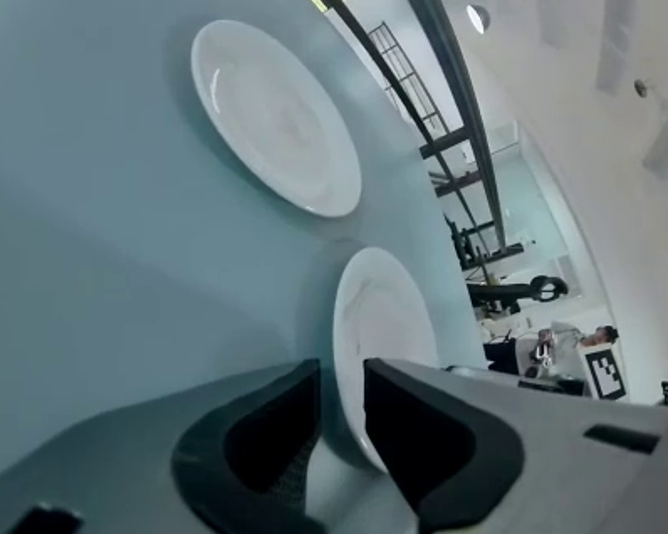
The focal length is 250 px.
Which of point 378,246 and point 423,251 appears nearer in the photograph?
point 378,246

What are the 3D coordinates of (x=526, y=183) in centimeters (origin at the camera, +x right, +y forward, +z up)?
(408.2, 439.5, 167.8)

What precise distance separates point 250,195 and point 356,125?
23.3 cm

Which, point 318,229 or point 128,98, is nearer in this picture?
point 128,98

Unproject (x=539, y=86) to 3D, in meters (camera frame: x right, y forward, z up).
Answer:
(3.482, 2.886, 2.957)

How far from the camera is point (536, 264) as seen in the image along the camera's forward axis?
175.20 inches

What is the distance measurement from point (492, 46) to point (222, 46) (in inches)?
234.12

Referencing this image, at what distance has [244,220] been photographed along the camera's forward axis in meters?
0.110

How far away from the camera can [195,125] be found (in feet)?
0.319

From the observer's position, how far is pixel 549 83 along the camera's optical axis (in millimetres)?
2769

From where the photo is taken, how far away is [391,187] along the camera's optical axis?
321 mm

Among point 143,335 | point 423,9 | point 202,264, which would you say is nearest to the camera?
point 143,335

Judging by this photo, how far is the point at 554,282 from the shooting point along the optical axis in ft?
3.529

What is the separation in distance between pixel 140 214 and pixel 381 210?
221 millimetres

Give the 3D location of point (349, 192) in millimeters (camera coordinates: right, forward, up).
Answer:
(12, 185, 56)

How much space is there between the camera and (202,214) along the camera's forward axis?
0.305 feet

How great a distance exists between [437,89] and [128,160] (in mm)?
5768

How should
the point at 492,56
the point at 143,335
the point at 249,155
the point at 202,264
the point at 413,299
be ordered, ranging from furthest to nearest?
the point at 492,56
the point at 413,299
the point at 249,155
the point at 202,264
the point at 143,335

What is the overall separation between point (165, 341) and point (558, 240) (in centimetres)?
611.7

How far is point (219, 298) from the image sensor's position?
91 mm

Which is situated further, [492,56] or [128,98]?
[492,56]

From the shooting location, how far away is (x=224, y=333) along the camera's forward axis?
3.48 inches

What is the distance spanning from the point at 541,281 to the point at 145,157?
62.75 inches
